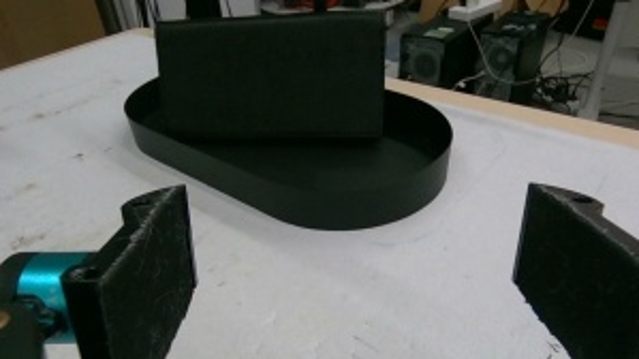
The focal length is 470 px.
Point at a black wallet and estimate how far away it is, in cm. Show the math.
Location: (266, 75)
Endpoints: (161, 75), (383, 75)
Size in the image = 383 − 161 = 222 px
Physical size ≈ 18.1 cm
Depth = focal length × physical size / size in the image = 470 × 18.1 / 222 = 38.3 cm
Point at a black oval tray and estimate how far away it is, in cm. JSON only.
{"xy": [338, 174], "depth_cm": 34.3}
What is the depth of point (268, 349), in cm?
22.6
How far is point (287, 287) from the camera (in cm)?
25.8
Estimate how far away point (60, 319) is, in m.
0.081
